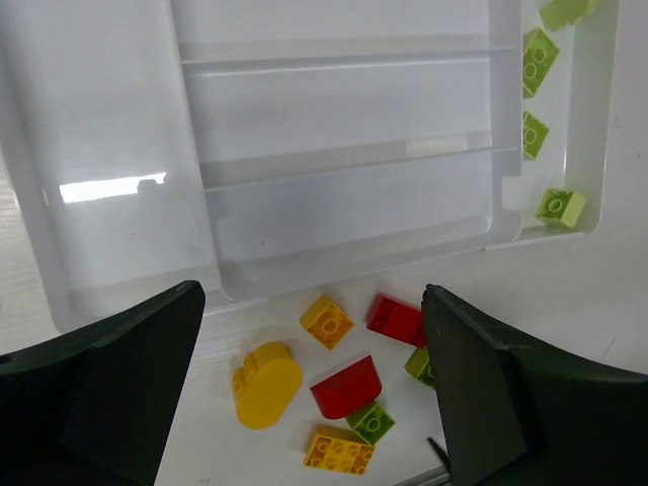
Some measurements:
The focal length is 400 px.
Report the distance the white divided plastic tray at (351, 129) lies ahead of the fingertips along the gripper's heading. 0.194 metres
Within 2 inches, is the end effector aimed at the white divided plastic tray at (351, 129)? no
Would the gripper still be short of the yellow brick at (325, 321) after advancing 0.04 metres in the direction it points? yes
